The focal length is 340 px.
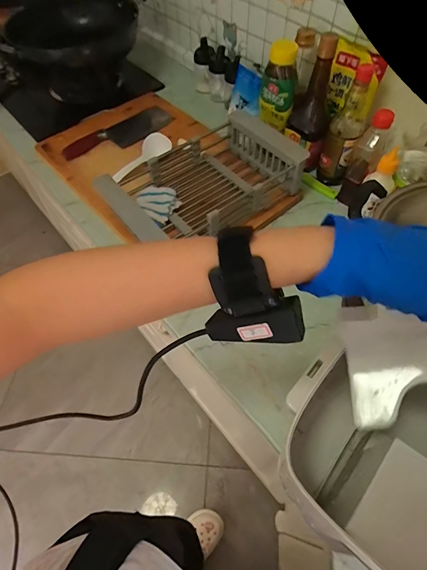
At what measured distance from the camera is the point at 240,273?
0.684 feet

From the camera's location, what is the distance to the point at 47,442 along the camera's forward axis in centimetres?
126.5

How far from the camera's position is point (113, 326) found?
0.248m

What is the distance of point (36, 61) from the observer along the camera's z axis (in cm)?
82.5

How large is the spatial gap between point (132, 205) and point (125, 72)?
0.511 m

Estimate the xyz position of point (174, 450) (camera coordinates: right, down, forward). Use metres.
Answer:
(-0.144, 0.603, 1.258)

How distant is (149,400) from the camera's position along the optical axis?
136.1 centimetres

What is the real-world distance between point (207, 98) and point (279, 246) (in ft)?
3.376

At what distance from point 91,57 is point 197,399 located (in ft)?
3.363

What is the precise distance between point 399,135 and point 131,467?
51.02 inches

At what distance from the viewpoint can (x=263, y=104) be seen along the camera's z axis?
75.6 centimetres

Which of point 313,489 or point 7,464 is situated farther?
point 7,464

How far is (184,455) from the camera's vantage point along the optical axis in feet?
4.082

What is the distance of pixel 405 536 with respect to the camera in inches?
12.38

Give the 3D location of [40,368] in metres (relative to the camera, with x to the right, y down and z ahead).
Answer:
(-0.693, 0.336, 1.384)

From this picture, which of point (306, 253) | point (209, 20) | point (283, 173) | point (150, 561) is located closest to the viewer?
point (306, 253)

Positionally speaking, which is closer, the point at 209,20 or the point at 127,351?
the point at 209,20

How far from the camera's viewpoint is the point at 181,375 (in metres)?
1.140

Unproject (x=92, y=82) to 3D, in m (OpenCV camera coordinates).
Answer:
(-0.334, -0.556, 0.948)

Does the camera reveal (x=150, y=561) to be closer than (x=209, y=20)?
Yes

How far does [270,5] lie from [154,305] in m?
0.814

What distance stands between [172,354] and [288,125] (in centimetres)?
75.7

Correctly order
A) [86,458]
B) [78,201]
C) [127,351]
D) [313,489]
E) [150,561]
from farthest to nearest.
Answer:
[127,351] → [86,458] → [78,201] → [313,489] → [150,561]
